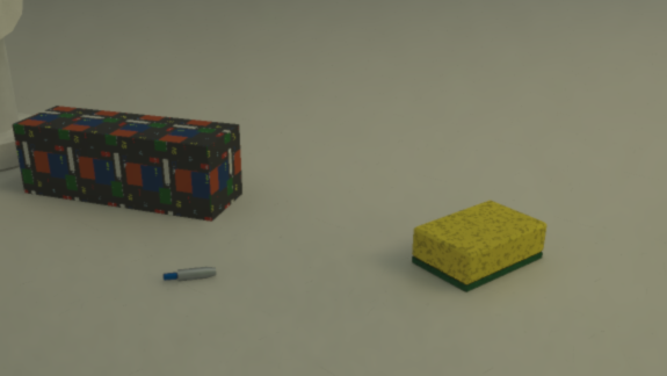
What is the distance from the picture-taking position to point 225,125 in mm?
642

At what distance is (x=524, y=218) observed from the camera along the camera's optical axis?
21.87 inches

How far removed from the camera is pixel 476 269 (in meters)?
0.508

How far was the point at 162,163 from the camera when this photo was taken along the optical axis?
60.9cm

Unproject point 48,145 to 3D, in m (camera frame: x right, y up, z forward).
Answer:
(-0.268, 0.040, 0.641)

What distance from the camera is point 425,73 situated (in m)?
1.138

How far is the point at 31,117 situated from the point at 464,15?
4.036 feet

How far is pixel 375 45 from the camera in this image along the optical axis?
4.421 ft

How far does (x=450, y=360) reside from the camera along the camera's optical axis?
1.432ft

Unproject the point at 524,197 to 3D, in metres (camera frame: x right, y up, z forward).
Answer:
(0.182, -0.010, 0.674)

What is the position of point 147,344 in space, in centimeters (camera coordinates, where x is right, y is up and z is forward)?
(-12.1, -10.2, 44.6)

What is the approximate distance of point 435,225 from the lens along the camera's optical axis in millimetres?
542

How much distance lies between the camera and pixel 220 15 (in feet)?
5.539
